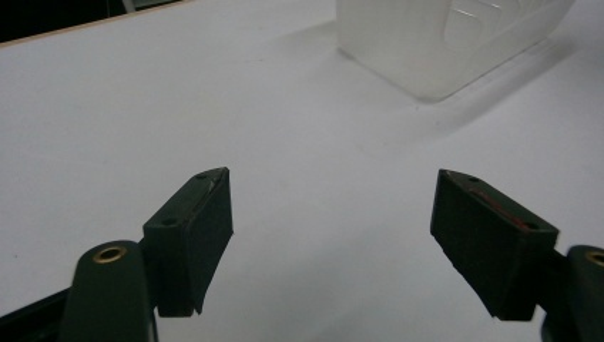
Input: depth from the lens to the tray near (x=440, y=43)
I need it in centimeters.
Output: ~28cm
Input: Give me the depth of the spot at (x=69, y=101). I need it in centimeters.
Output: ~30cm
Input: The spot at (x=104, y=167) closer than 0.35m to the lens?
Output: Yes
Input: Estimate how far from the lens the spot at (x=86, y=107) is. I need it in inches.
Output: ~12in
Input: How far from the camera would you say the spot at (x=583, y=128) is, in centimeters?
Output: ~31cm
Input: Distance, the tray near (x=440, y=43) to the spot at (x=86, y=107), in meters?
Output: ~0.35m
